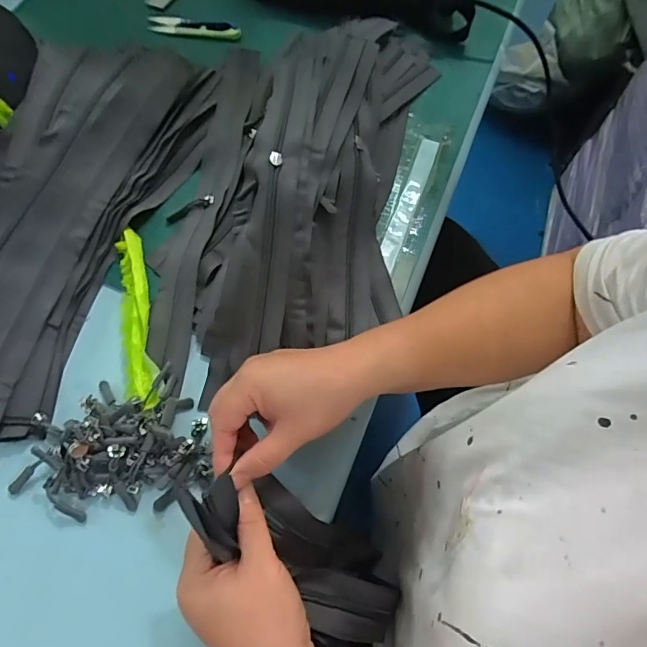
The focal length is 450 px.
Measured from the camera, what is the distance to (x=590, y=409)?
223 millimetres

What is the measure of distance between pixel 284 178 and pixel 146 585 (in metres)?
0.332

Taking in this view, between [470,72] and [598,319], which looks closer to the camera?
[598,319]

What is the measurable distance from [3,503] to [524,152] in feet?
5.158

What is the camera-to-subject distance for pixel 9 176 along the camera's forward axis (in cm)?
39.8

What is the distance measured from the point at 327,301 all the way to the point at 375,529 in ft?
0.812

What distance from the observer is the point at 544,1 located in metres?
1.203

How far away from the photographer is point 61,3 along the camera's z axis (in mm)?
552

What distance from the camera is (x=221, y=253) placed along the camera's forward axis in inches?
16.66

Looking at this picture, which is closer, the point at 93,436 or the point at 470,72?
the point at 93,436

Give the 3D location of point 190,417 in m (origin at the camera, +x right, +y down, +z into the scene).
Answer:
(-0.112, 0.079, 0.373)

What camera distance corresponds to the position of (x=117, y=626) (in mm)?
316

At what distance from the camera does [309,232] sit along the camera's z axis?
371mm

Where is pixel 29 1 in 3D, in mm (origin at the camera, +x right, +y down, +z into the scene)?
(-358, -393, 543)

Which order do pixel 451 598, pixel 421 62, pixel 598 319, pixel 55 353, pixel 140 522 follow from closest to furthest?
pixel 451 598 → pixel 598 319 → pixel 140 522 → pixel 55 353 → pixel 421 62

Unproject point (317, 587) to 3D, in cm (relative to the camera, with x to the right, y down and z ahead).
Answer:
(-0.4, 19.5, 32.9)

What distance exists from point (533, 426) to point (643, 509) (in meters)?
0.063

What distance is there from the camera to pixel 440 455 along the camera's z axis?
0.328 m

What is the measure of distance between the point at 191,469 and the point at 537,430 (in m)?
0.253

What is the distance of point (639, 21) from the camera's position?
111.8cm

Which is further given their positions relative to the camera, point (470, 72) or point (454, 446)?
point (470, 72)

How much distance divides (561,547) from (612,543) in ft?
0.071

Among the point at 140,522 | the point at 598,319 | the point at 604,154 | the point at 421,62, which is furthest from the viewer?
the point at 604,154
